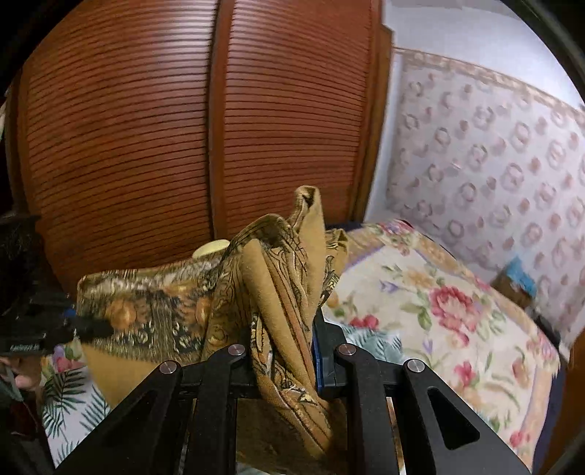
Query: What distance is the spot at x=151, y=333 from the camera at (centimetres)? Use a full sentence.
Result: The spot at x=151, y=333 sits 15.6cm from the camera.
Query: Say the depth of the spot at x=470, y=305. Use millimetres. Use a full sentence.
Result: The range from the camera to the spot at x=470, y=305 is 718mm.
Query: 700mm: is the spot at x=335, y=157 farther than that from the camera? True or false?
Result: true
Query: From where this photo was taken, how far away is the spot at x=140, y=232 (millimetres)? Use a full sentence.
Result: Along the camera's viewing axis, the spot at x=140, y=232 is 679mm out.
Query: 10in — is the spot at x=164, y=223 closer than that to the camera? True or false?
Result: false
